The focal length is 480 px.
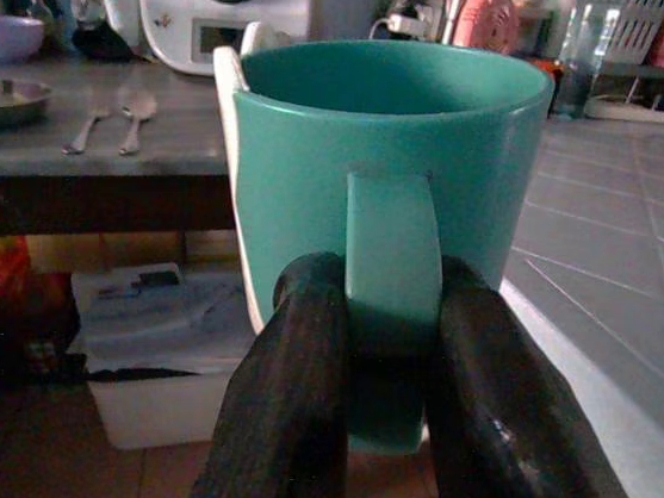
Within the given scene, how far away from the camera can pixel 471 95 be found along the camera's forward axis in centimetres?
16.1

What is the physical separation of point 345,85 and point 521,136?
84 millimetres

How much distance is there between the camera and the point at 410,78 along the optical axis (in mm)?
167

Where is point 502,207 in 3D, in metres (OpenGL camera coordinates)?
(0.039, 0.009, -0.111)

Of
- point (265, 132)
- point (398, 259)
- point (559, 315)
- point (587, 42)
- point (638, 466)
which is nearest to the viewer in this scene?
point (398, 259)

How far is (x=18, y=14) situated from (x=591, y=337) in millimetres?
1109

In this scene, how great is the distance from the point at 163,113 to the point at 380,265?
607mm

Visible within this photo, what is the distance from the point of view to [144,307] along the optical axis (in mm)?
976

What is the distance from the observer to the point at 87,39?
0.912 metres

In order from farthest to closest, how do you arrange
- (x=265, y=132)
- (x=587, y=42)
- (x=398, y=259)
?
(x=587, y=42), (x=265, y=132), (x=398, y=259)

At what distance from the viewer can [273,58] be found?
0.500 ft

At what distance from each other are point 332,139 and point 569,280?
281 millimetres

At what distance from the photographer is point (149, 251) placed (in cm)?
101.8

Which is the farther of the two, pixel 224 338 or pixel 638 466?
pixel 224 338

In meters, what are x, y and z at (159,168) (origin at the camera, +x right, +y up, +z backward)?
(-0.171, 0.079, -0.474)

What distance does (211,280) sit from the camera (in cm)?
104.1

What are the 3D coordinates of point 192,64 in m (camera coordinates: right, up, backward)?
(-0.228, 0.301, -0.785)

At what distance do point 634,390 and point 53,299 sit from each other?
3.687 feet

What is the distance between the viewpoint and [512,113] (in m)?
0.093

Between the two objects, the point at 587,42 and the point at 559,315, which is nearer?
the point at 559,315

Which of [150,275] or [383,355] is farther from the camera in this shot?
[150,275]

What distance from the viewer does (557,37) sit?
84.6 centimetres

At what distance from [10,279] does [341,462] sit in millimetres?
1161
